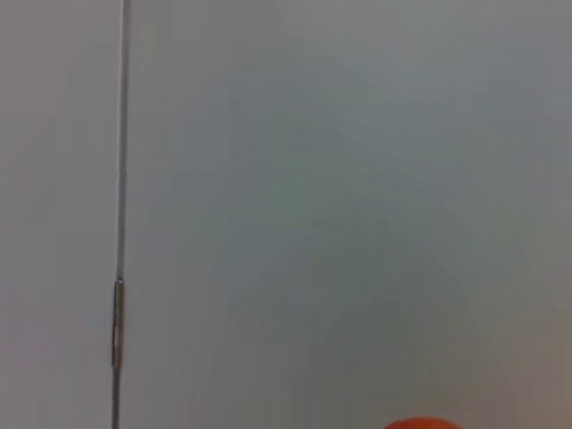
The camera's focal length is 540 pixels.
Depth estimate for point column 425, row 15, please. 34 cm.
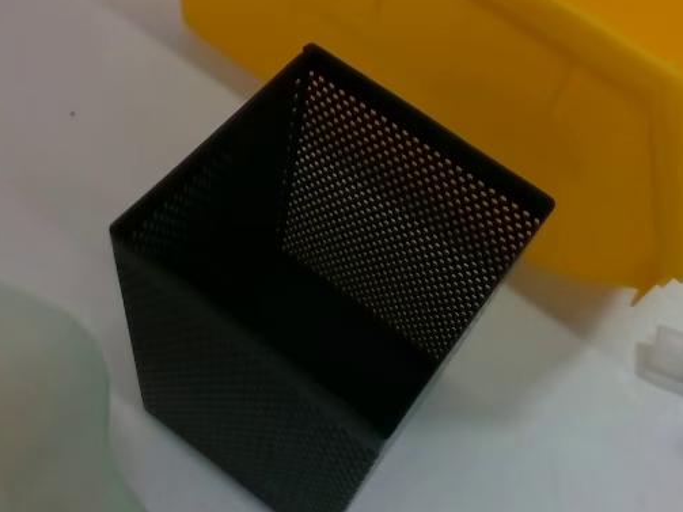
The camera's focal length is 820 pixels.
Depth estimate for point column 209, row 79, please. 33 cm.
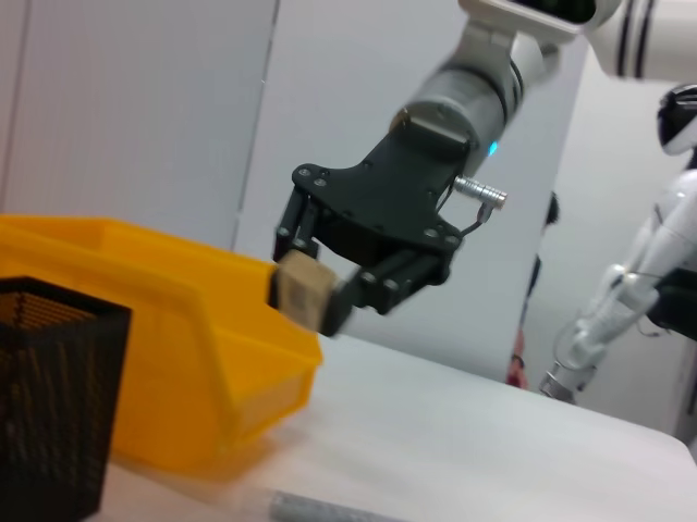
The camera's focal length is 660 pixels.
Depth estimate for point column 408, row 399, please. 65 cm.
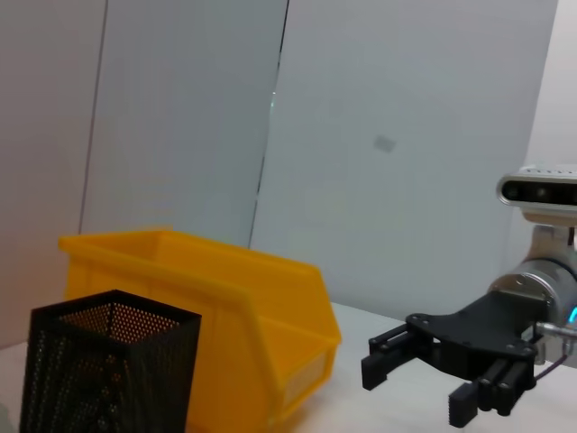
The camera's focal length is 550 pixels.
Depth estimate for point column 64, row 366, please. 30 cm.
